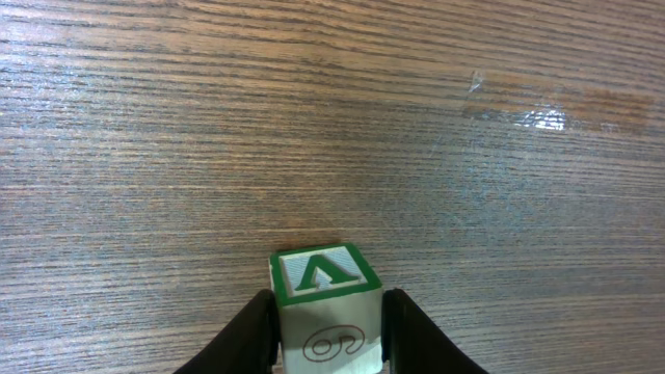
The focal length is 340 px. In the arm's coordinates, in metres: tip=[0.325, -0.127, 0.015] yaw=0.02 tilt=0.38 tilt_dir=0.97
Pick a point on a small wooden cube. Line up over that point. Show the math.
Small wooden cube: pixel (323, 279)
Spot straight below the gripper: (330, 306)
Offset right in the image ~ -0.002 m
Offset up in the image ~ 0.007 m
Image right, in the arm's axes = (cos(yaw), sin(yaw)) = (cos(0.02), sin(0.02)) = (1.000, 0.020)
Image up, in the arm's axes = (-sin(yaw), cos(yaw)) = (-0.020, 1.000)
Move = offset right * image right + offset up * image up = -0.002 * (1.000, 0.020) + 0.007 * (-0.020, 1.000) = (-0.002, 0.007) m
Target = tip + move = (0.325, -0.127) + (-0.002, 0.007) = (0.323, -0.120) m
Distance to move = sqrt((-0.002)**2 + 0.007**2) = 0.007 m
Lined up before moving (within 0.02 m)? 0.007 < 0.02, so yes
